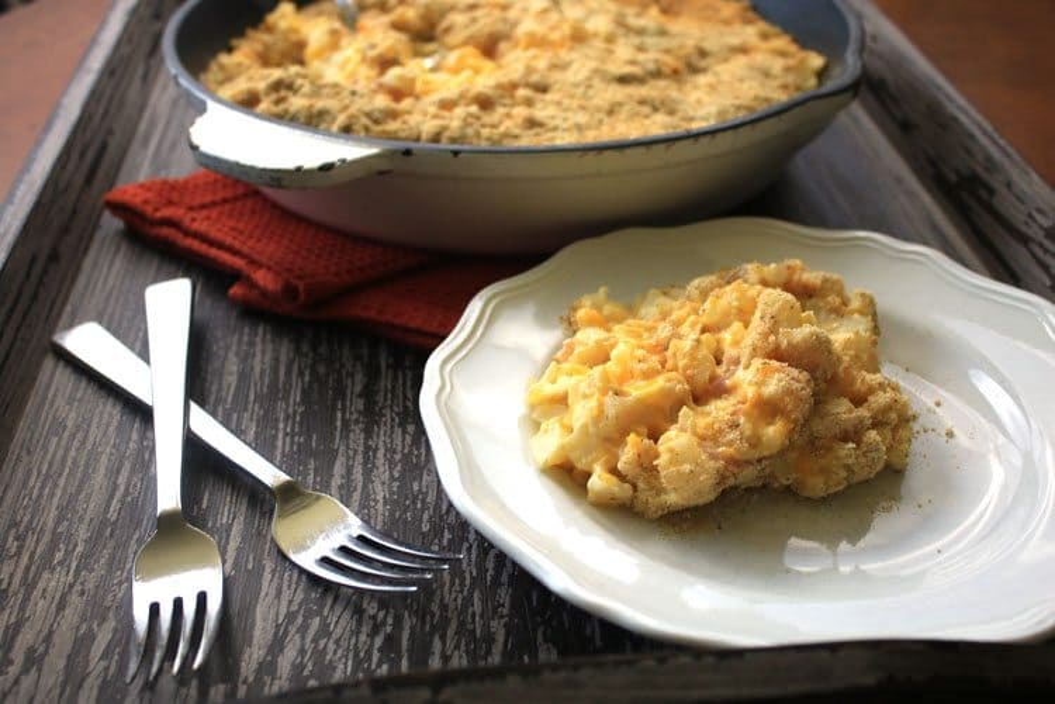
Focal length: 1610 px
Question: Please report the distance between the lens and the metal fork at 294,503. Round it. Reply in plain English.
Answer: From the viewpoint of this photo, the metal fork at 294,503 is 0.59 m away.

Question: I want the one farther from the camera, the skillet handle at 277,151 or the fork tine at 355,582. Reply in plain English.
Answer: Measured from the camera, the farther of the skillet handle at 277,151 and the fork tine at 355,582 is the skillet handle.

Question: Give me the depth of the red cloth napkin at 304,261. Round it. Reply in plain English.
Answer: From where the picture was taken, the red cloth napkin at 304,261 is about 0.70 m away.

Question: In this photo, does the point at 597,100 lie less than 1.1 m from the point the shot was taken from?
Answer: yes

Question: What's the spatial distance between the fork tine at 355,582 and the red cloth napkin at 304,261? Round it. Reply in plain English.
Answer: The straight-line distance between the fork tine at 355,582 and the red cloth napkin at 304,261 is 0.19 m.

